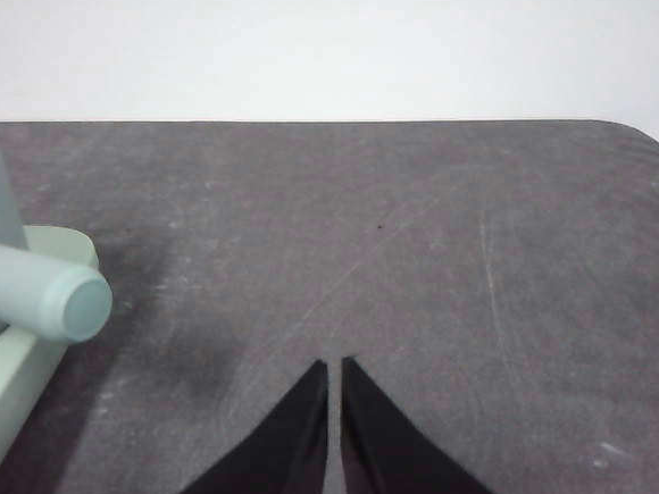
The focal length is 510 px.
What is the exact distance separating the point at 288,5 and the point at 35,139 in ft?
1.144

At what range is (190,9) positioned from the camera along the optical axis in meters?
0.631

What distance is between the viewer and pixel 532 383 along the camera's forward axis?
0.313m

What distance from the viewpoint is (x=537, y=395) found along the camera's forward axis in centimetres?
30.5

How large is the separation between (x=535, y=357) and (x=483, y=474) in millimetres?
101

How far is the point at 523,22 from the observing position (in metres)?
0.647

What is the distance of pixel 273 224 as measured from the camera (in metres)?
0.468

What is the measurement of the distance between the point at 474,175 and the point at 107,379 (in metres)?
0.421

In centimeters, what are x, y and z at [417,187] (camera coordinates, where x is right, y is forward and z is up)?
(9.2, 53.6, 6.2)

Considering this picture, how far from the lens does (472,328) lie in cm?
35.4

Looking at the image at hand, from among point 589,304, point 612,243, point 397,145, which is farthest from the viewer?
point 397,145

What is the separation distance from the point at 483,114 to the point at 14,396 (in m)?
0.641

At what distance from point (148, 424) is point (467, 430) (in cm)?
17.6

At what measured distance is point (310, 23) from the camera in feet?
2.107

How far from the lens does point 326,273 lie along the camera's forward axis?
0.406m

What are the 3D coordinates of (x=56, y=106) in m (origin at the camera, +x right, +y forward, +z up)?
(-0.361, 0.686, 0.187)

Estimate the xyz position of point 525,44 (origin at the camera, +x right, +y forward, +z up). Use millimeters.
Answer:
(251, 661, 259)

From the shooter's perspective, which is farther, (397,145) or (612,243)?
(397,145)

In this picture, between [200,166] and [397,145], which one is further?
[397,145]

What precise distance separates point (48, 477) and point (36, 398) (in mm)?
40

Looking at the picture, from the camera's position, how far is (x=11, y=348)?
0.254 m

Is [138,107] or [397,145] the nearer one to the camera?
[397,145]

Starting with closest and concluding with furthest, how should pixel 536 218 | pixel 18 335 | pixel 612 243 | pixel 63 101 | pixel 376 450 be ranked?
pixel 376 450, pixel 18 335, pixel 612 243, pixel 536 218, pixel 63 101
